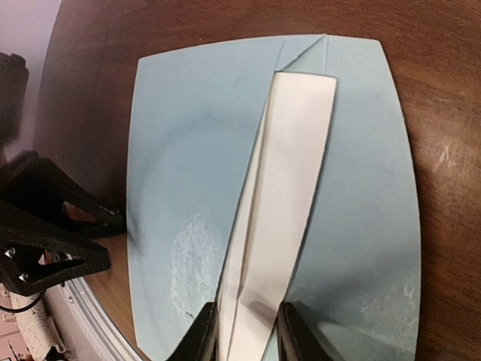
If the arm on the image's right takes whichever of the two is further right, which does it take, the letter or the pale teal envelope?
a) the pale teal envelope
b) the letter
b

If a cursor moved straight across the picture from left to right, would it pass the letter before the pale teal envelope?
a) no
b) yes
a

